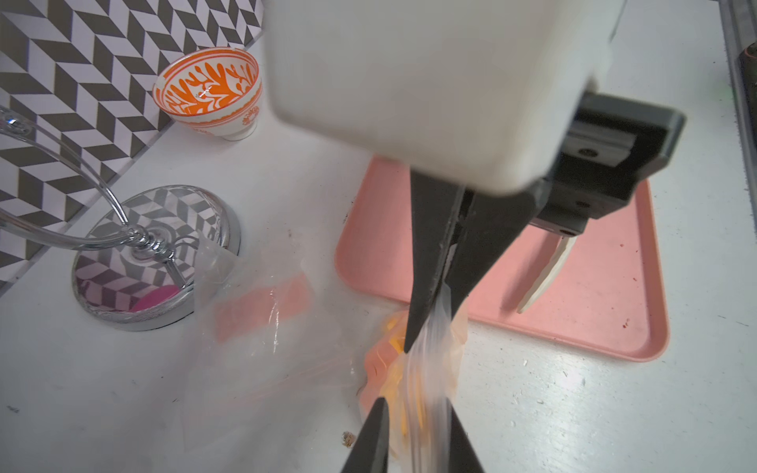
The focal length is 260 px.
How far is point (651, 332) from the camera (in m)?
0.233
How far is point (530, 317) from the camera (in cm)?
24.1
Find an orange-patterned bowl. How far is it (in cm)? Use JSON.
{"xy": [209, 94], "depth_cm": 34.8}
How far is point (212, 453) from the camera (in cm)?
21.6
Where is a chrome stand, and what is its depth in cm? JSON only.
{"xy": [155, 254], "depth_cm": 26.5}
